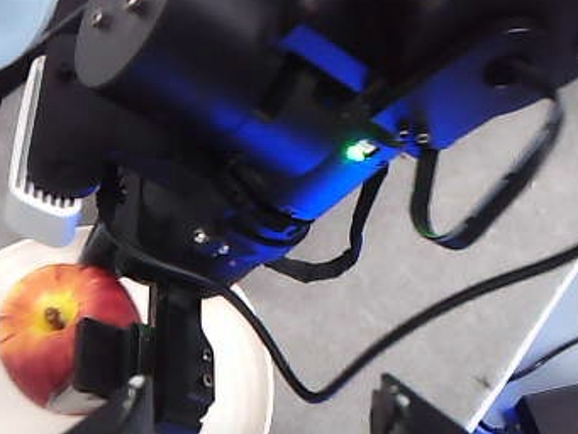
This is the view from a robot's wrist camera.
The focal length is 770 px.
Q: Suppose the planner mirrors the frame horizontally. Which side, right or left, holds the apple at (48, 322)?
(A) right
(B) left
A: A
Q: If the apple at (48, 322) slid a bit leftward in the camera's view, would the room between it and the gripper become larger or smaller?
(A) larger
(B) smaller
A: A
